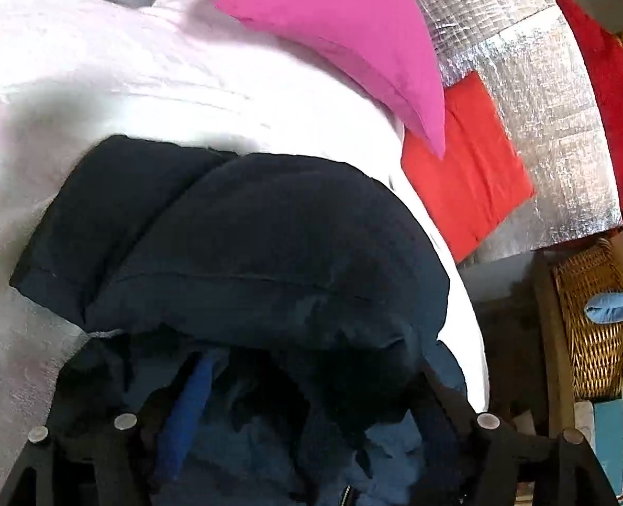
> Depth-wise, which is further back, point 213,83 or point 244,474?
point 213,83
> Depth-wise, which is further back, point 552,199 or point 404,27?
point 552,199
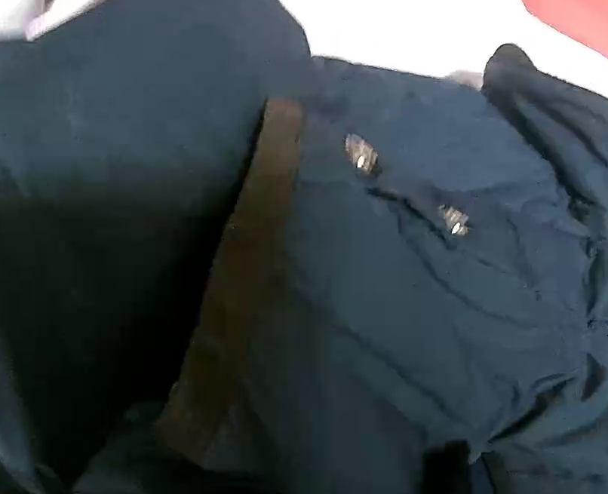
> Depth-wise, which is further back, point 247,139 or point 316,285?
point 247,139
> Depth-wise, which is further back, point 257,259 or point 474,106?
point 474,106
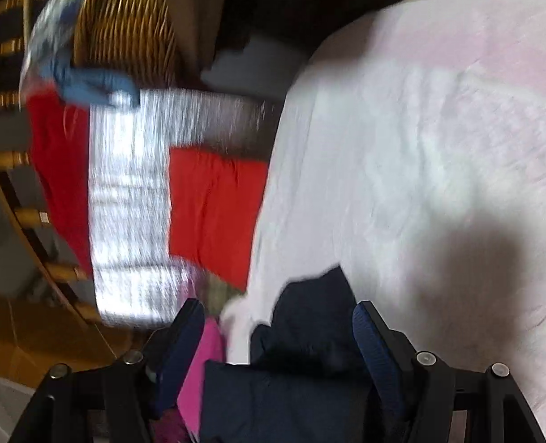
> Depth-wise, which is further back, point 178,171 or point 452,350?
point 178,171
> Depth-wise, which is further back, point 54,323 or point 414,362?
point 54,323
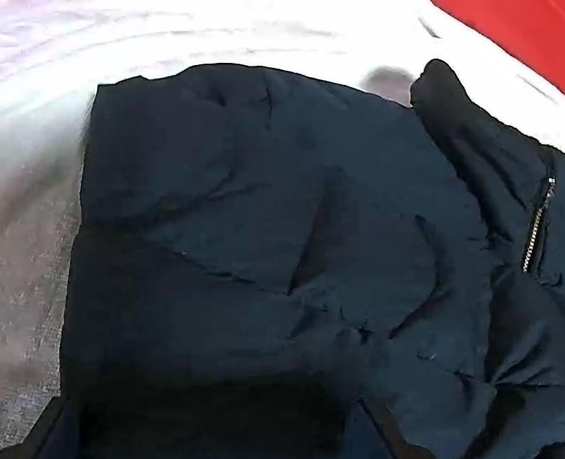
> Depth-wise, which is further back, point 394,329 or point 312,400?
point 394,329
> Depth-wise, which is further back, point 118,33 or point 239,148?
point 118,33
